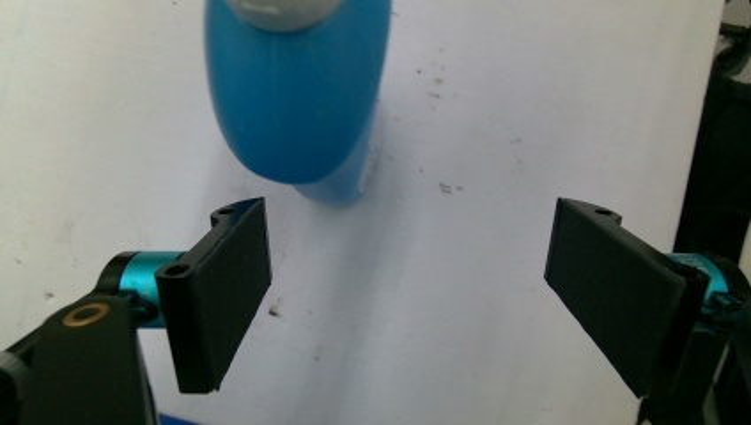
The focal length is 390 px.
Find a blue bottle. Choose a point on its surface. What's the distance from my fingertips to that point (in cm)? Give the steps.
Where the fingertips would meet: at (408, 238), depth ≈ 11.4 cm
Blue bottle: at (296, 50), depth ≈ 9.4 cm
Ahead = object depth − fingertip depth = 9.4 − 11.4 = -2.0 cm
Right of the fingertips ≈ -2.9 cm
Down from the fingertips ≈ -4.7 cm
Total distance = √(ahead² + right² + down²) = √((-2.0)² + (-2.9)² + (-4.7)²) = 5.9 cm
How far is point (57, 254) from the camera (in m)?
0.268
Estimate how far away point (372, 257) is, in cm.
26.6
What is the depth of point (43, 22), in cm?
26.9
